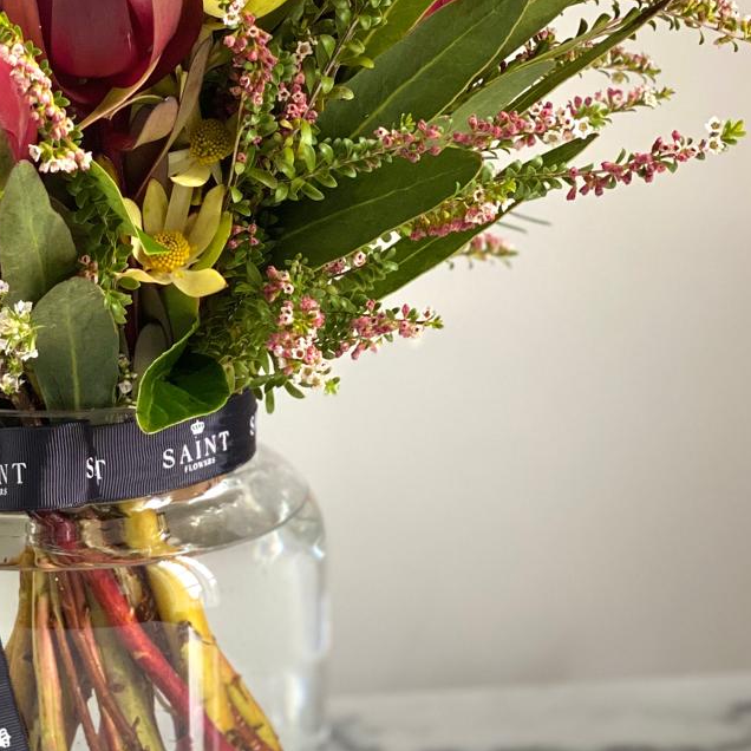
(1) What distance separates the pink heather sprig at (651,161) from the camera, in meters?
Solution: The depth is 0.893 m.
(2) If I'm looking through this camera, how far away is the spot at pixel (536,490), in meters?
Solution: It's about 1.310 m away.
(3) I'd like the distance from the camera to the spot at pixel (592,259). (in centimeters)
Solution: The depth is 128.6 cm.
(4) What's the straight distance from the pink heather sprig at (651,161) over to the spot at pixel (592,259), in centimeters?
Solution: 39.7 cm or so.
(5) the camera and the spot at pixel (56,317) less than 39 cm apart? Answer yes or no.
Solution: no
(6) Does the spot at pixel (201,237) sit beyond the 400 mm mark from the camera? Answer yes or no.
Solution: yes
